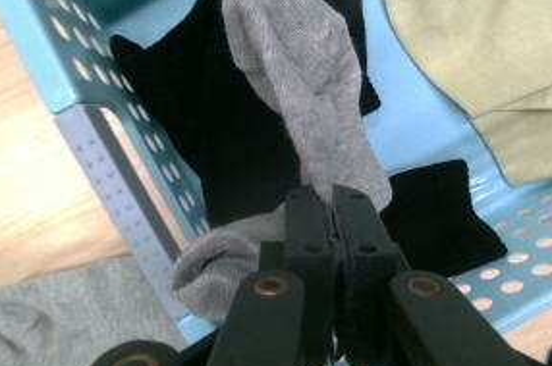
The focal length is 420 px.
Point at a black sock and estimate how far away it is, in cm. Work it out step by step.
Pixel: (446, 239)
Edges: (414, 171), (462, 271)
Span in pixels = √((462 - 414)² + (271 - 171)²) = 111 px
Physical span ≈ 5.9 cm
Depth = focal length · physical span / span in pixels = 420 · 5.9 / 111 = 22.3 cm
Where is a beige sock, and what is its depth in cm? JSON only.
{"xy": [512, 43], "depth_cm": 21.8}
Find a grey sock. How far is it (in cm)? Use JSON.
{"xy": [35, 332], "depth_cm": 21.0}
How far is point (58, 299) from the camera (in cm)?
20.3
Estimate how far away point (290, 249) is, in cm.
8.1
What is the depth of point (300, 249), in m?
0.08
